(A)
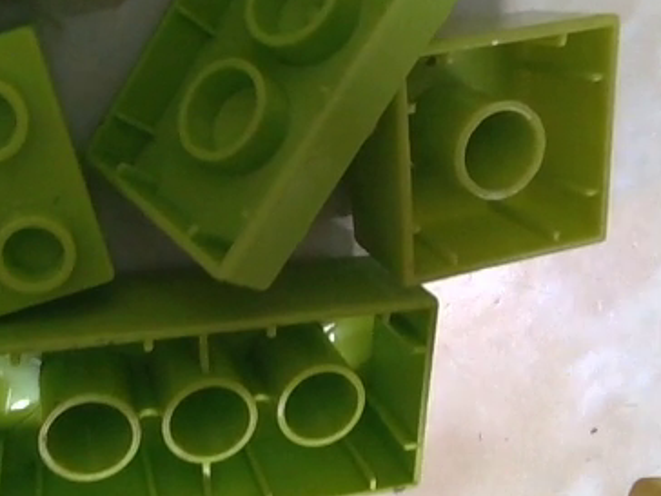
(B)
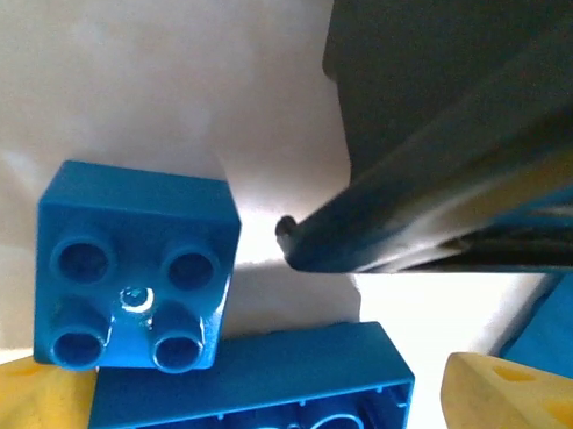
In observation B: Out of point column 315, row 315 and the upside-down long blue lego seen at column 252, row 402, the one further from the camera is point column 315, row 315.
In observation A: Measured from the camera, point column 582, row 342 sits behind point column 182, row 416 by 45 mm.
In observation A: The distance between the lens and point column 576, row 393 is 148 mm.
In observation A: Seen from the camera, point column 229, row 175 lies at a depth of 86 mm.
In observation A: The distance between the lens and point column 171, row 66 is 94 mm.
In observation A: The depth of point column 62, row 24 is 92 mm.
